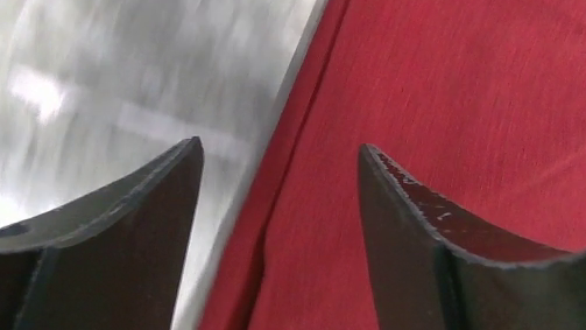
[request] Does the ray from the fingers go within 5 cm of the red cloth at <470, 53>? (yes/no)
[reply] no
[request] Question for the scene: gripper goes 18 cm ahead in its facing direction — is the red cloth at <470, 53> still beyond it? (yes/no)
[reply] no
